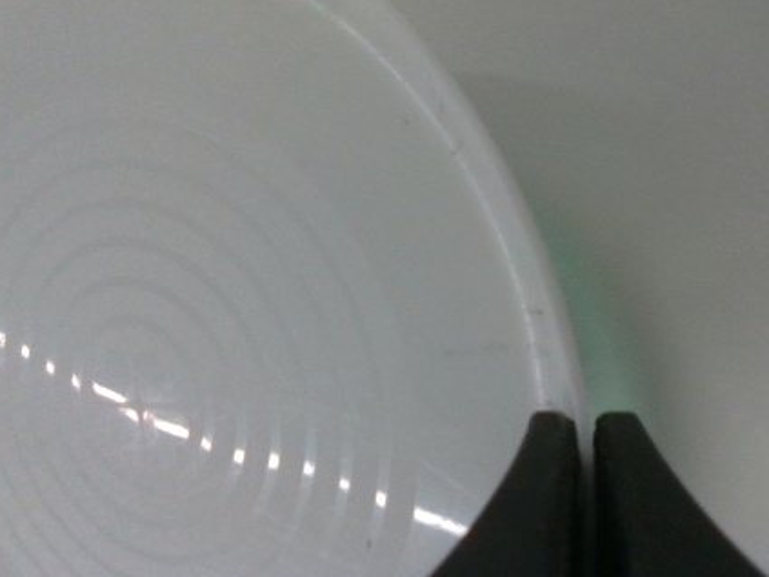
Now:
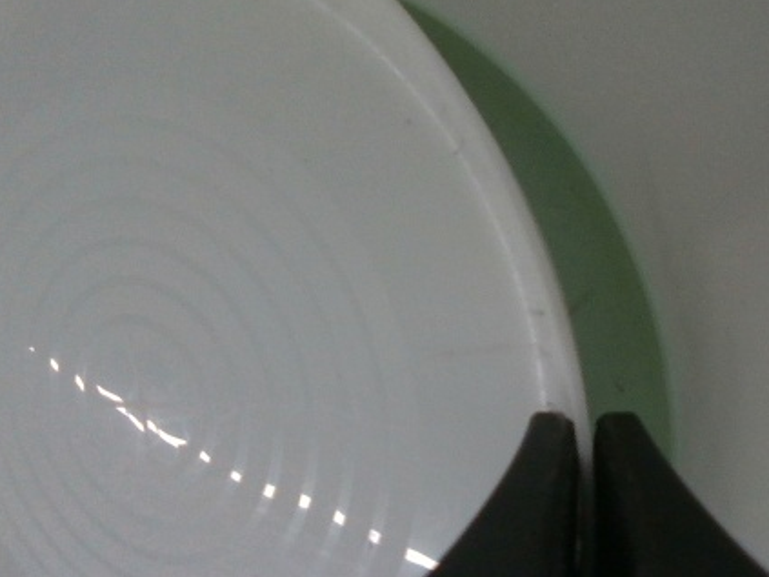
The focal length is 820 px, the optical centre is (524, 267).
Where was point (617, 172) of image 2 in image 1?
[577, 264]
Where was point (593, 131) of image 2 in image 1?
[562, 237]
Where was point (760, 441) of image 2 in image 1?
[674, 453]
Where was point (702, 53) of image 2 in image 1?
[634, 187]
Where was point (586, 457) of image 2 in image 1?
on the gripper
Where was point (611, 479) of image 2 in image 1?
on the gripper
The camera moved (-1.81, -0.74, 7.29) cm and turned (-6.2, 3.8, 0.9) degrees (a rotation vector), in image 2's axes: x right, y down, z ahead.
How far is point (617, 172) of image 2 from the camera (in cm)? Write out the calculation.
Match in image 1: (577, 264)
Lens distortion: small
With the camera's turn undone = (577, 264) rotated by (6.2, -3.8, -0.9) degrees = (522, 175)
Parallax in x = 522 - 617 = -95 px
Pixels from centre = 522 - 524 = -2 px
Depth = (focal length × move right - pixels from centre × move ahead) / parallax = (820 × (-1.81) - (-2) × 7.29) / (-95) = (-1484.2 - (-14.58)) / (-95) = -1469.62 / (-95) = 15.5 cm
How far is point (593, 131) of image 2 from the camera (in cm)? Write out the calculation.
Match in image 1: (562, 237)
Lens distortion: small
With the camera's turn undone = (562, 237) rotated by (6.2, -3.8, -0.9) degrees = (506, 147)
Parallax in x = 506 - 593 = -87 px
Pixels from centre = 506 - 524 = -18 px
Depth = (focal length × move right - pixels from centre × move ahead) / parallax = (820 × (-1.81) - (-18) × 7.29) / (-87) = (-1484.2 - (-131.22)) / (-87) = -1352.98 / (-87) = 15.6 cm
